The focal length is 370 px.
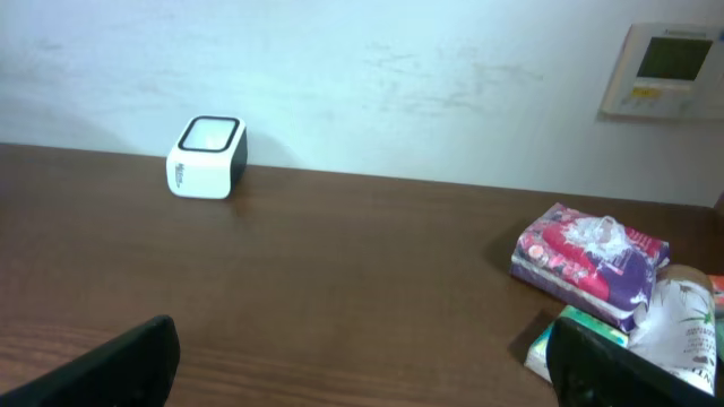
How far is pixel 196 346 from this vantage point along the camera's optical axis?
0.305m

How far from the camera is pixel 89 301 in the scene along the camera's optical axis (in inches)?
13.36

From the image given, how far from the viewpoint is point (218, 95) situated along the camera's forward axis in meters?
0.599

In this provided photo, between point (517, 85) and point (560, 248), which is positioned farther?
point (517, 85)

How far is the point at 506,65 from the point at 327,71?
27.0cm

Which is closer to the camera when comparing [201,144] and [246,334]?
[246,334]

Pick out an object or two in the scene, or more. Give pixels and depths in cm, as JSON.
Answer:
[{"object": "wall panel", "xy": [668, 68], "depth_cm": 52.5}]

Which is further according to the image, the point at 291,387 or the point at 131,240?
the point at 131,240

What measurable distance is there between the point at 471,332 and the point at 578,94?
0.428 meters

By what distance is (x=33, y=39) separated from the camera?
58.0cm

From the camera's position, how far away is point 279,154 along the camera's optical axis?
63.8 cm

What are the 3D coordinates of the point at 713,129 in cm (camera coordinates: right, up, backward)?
(54.8, 11.3, -56.3)

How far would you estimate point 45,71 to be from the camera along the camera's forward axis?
0.602 meters

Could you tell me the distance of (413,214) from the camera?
0.528 meters

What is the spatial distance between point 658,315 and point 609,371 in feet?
1.141

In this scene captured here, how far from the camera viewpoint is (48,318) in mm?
319

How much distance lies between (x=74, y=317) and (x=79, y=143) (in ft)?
1.535

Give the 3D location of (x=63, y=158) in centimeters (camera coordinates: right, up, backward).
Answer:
(-50.5, 7.4, -62.2)
